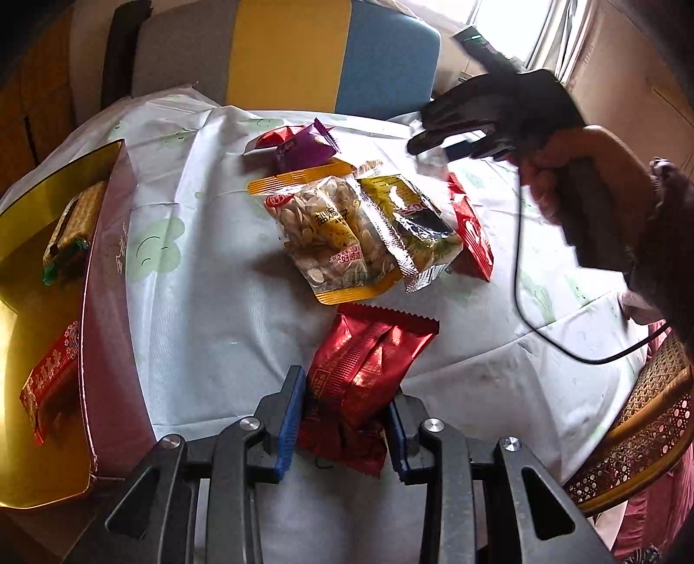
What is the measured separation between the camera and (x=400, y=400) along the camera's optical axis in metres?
0.09

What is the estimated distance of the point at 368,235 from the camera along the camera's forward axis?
0.16m

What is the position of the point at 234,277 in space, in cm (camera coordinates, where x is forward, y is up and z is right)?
(14.8, 1.5, -6.3)

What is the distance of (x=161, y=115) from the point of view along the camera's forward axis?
11.36 inches

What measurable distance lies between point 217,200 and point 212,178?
4.0 centimetres

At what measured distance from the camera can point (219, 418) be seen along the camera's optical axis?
106mm

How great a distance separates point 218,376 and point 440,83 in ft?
5.01

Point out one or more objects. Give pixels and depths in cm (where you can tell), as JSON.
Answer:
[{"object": "purple wrapper", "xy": [303, 147], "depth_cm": 19.2}, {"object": "wicker chair", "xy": [641, 411]}, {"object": "yellow-and-black packet", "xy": [413, 220], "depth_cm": 16.1}, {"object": "dark red packet", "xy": [368, 369], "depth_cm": 9.5}, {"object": "box", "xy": [104, 277]}]

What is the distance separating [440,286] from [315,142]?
0.500ft

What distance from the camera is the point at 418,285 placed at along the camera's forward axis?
0.15m

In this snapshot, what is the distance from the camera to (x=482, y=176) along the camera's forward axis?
1.168 feet

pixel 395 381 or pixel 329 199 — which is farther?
pixel 329 199

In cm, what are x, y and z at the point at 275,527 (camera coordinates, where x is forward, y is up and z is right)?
(8.3, -9.7, -2.8)

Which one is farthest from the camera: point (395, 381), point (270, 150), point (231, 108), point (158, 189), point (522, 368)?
point (231, 108)

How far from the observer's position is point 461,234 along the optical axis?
182 mm

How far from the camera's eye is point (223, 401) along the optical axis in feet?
0.36

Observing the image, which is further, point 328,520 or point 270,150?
point 270,150

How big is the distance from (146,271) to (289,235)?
0.10 meters
